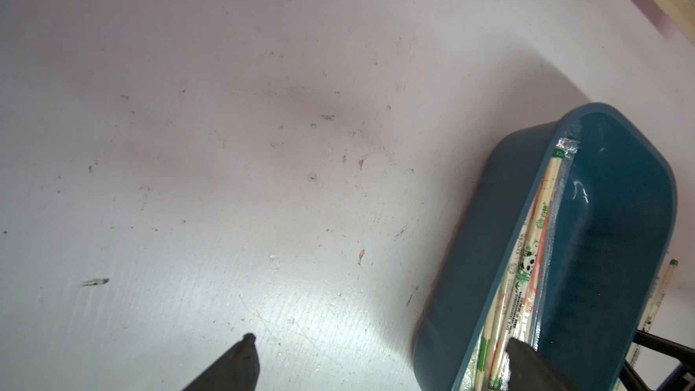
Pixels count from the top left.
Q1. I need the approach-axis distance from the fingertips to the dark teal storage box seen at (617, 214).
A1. 6.1 inches

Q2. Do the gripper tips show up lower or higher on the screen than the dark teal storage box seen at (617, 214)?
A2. lower

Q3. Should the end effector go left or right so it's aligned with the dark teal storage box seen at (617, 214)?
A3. right

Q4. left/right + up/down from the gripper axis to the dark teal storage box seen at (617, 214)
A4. 8.8 inches right; 1.1 inches down

